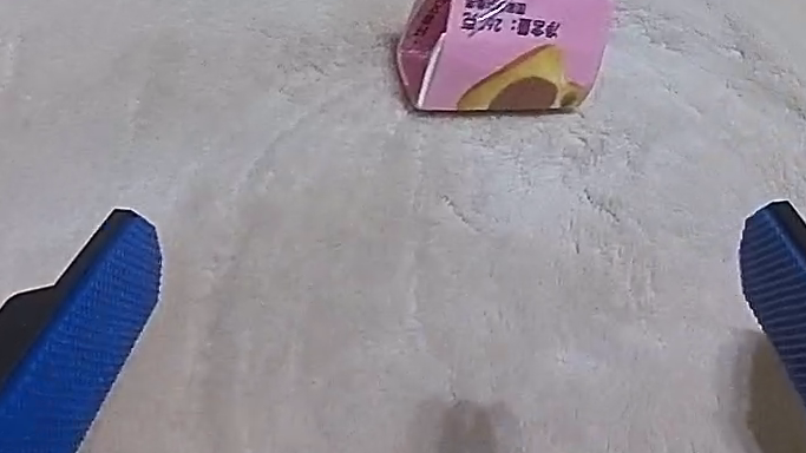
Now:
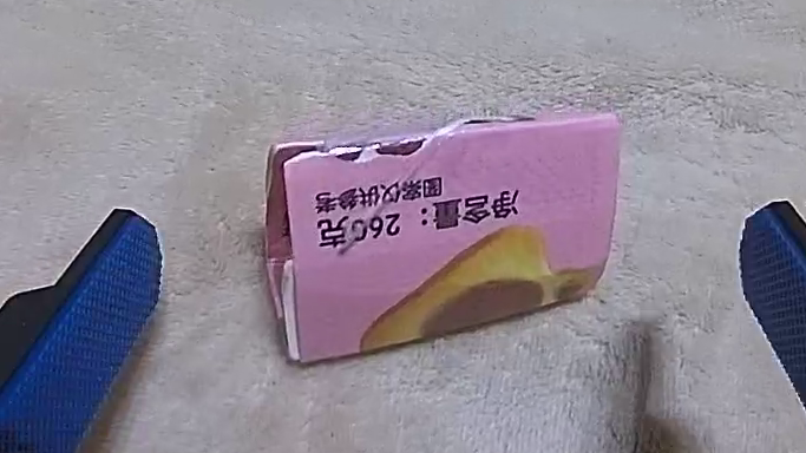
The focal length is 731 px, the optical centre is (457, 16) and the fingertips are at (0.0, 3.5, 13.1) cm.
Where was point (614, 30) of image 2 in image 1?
out of view
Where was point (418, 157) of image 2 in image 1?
out of view
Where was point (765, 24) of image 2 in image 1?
out of view
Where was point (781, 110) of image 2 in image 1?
[689, 40]
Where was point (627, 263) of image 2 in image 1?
[597, 98]
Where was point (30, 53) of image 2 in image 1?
out of view
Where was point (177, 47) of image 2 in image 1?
out of view
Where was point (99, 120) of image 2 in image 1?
out of view
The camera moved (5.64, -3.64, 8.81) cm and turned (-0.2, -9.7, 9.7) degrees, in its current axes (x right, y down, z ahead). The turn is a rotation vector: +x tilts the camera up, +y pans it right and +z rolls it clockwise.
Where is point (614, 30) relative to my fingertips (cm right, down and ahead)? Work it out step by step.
Match in image 1: out of view, so can't triangulate
Depth by eye ≈ 18.5 cm
Right of the camera = (x - centre x) × depth / focal length = (614 - 457) × 18.5 / 731 = 4.0 cm
Down from the camera = (y - centre y) × depth / focal length = (30 - 16) × 18.5 / 731 = 0.4 cm
Offset = (right, down, depth) - fingertips = (4.0, 0.4, 18.5) - (0.0, 3.5, 13.1) = (4.0, -3.1, 5.4) cm
If I closed now, would that point be between the fingertips? no
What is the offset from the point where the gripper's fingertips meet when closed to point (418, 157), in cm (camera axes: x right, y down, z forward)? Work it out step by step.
Match in image 1: out of view, so can't triangulate
Depth by eye ≈ 11.4 cm
Right of the camera = (x - centre x) × depth / focal length = (418 - 457) × 11.4 / 731 = -0.6 cm
Down from the camera = (y - centre y) × depth / focal length = (157 - 16) × 11.4 / 731 = 2.2 cm
Offset = (right, down, depth) - fingertips = (-0.6, 2.2, 11.4) - (0.0, 3.5, 13.1) = (-0.6, -1.3, -1.7) cm
If I closed now, would that point be between the fingertips? maybe
